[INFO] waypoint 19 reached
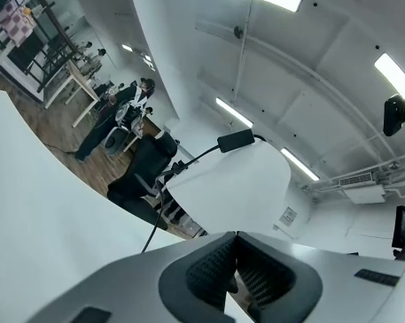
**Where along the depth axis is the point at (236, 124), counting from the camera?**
4.27 meters

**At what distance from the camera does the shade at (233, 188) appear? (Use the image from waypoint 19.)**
0.17 meters

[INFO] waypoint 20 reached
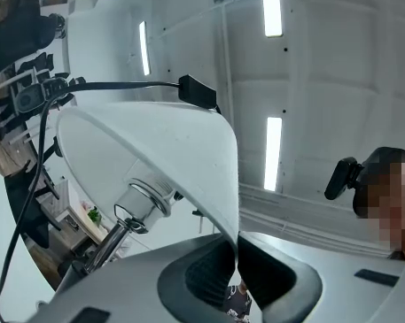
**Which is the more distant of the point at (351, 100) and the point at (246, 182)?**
The point at (246, 182)

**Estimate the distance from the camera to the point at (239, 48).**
1.95 meters

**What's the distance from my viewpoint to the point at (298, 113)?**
1.84 meters

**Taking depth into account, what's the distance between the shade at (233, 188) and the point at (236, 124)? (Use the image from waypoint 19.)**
4.41 meters

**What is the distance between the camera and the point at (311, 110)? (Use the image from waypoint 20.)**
1.68 meters

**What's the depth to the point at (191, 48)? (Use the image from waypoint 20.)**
2.41 meters

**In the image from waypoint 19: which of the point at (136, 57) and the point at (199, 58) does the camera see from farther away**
The point at (136, 57)

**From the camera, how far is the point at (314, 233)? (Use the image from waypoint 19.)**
2.63 meters

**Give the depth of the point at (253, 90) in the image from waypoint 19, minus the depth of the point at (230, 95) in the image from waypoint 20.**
0.71 meters

